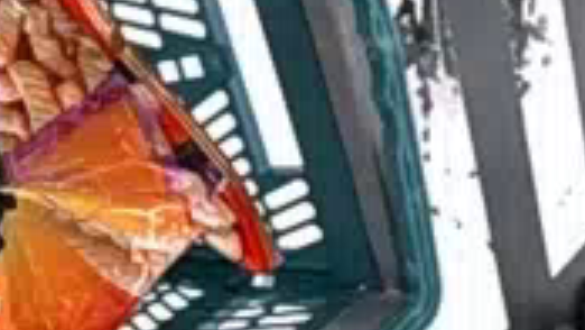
Guess how far the surface at (563, 133) is from the lens. I need it in feet. Roughly is fine.
Answer:
8
Does the surface at (559, 230) appear closer to the camera than the surface at (485, 58) in this picture? Write 1 for yes and 0 for no.
Answer:
0
Camera distance of the surface at (505, 213)? I need it in feet. Roughly is fine.
Answer:
7
Find the real distance, not the image one, between the surface at (505, 213) and the surface at (482, 328). I need it in feet. Roughly is fine.
Answer:
1
The surface at (526, 146): how much farther than the surface at (452, 149)? I need it in feet. Roughly is fine.
Answer:
1
